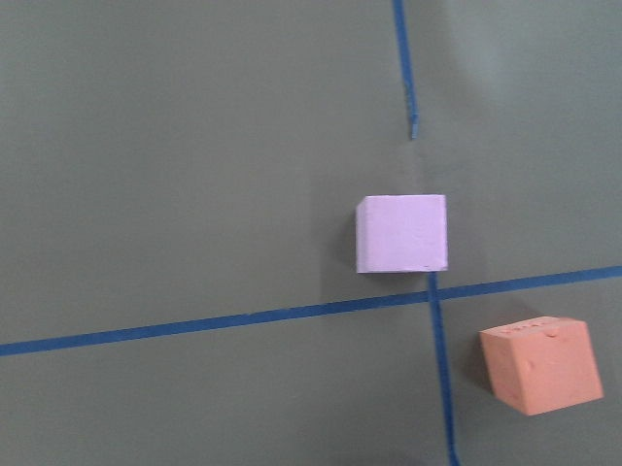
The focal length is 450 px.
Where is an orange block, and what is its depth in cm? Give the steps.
Pixel: (540, 363)
Opposite edges: (489, 377), (591, 352)
Span in the image = sqrt((591 - 489)^2 + (377 - 352)^2) = 105 px
True span ≈ 8.3 cm
Depth = focal length * true span / span in the image = 450 * 8.3 / 105 = 35.6 cm
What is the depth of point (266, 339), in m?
0.405
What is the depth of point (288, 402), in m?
0.400
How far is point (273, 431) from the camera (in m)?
0.397
